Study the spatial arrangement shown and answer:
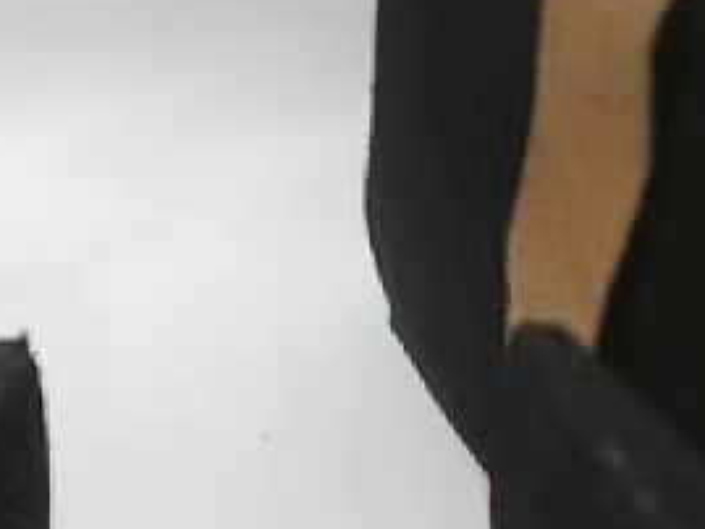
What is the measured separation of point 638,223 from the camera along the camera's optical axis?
9.64 inches

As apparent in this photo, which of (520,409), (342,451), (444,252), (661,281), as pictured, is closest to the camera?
(520,409)

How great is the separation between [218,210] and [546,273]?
17.8 centimetres

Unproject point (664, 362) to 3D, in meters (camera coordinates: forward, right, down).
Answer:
(0.250, 0.059, 0.018)

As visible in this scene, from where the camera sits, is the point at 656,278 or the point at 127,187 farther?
the point at 127,187

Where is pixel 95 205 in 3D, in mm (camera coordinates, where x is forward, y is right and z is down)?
(438, -88, -20)

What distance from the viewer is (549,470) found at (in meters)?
0.104

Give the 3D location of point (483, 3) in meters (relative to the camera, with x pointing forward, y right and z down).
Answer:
(0.256, 0.026, -0.052)

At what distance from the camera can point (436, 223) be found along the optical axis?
12.55 inches

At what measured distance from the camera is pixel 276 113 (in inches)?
17.37

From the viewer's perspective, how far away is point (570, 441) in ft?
0.323

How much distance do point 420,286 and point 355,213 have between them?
0.231 feet

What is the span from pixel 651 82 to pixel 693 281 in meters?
0.038

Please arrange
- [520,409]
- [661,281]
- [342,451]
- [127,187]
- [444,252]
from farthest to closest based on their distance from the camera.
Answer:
[127,187] → [342,451] → [444,252] → [661,281] → [520,409]

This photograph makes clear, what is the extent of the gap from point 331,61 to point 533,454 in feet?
1.151

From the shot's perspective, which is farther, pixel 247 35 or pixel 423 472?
pixel 247 35

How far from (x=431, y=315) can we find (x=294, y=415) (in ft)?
0.193

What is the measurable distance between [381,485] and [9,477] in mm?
271

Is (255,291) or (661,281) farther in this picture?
(255,291)

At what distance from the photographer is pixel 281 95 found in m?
0.444

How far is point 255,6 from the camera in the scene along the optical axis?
46.7 centimetres

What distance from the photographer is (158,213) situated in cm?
43.1

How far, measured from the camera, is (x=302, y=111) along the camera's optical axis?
0.439 metres
